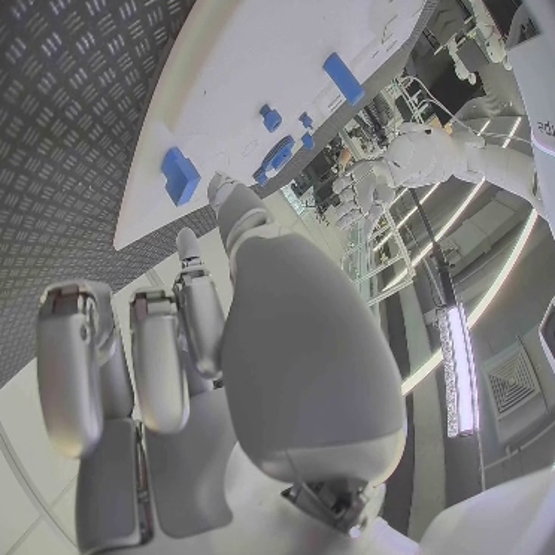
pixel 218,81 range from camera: 0.077 meters.
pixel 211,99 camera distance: 0.084 meters.
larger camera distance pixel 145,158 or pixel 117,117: Pixel 145,158.
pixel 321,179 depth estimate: 1.954 meters.
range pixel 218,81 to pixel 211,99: 0.010 meters.
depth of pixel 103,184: 0.083 meters.
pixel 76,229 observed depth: 0.085 meters.
